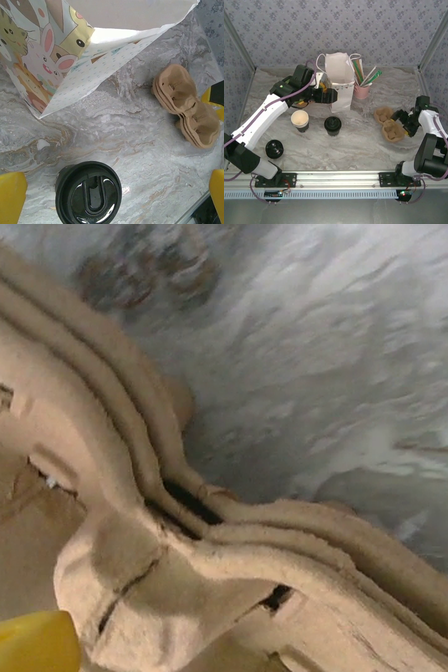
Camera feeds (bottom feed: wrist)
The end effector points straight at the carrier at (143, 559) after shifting 3.4 centimeters to the left and 0.4 centimeters up.
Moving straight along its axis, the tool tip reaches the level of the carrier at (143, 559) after 1.6 centimeters.
